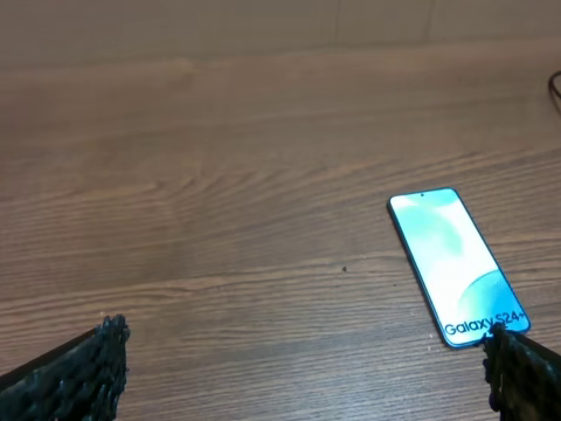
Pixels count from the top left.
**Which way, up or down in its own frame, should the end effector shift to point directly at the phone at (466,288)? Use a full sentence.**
To aim directly at the phone at (466,288), the end effector must shift, in its own frame, down.

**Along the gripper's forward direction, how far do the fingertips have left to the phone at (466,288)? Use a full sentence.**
Only counting the approach direction, the phone at (466,288) is forward of the fingertip plane by 7.7in.

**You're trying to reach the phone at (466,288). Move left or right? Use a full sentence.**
To grasp the phone at (466,288), the jaws have to slide right.

